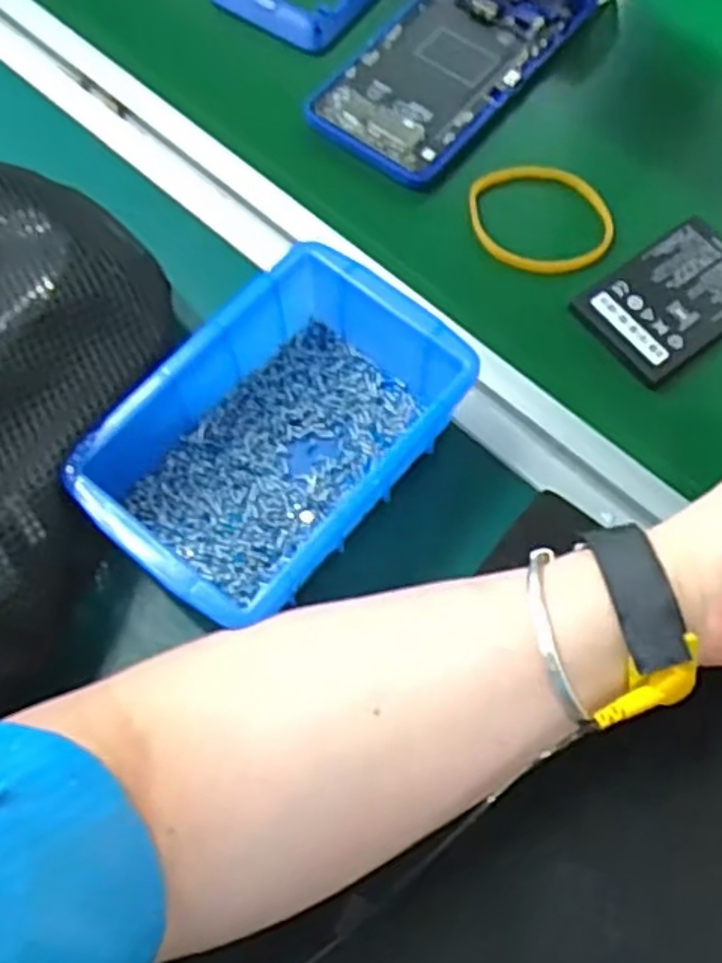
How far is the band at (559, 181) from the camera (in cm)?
44.6
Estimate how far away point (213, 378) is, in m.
0.331
